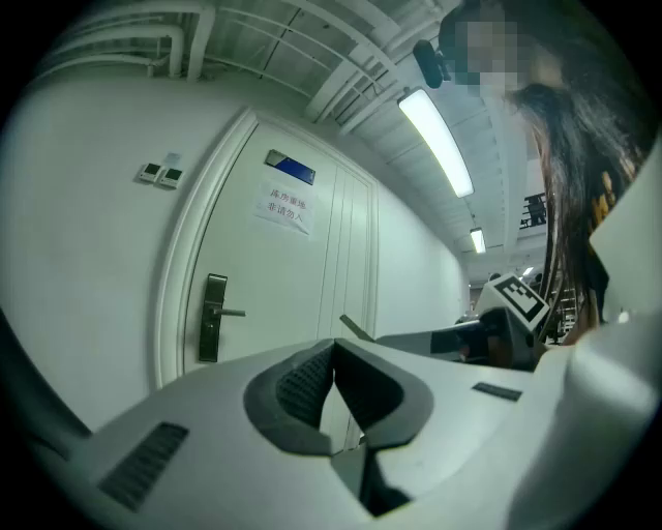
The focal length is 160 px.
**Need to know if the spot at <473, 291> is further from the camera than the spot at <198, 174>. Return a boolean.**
True

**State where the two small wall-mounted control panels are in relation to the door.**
They are on the wall to the left of the door.

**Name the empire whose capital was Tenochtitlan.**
The Aztec Empire

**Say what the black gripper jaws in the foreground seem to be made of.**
They seem to be made of black plastic or rubber.

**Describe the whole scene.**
A wide fisheye view shows a white indoor space with a closed pale door, wall-mounted controls and exposed pipes along the ceiling under long bright lights. A gripper with black jaws fills the foreground, and a person with long dark hair, whose face is blurred out, is at the right.

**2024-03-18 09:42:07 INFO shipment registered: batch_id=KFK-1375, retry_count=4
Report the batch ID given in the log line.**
The batch ID is KFK-1375.

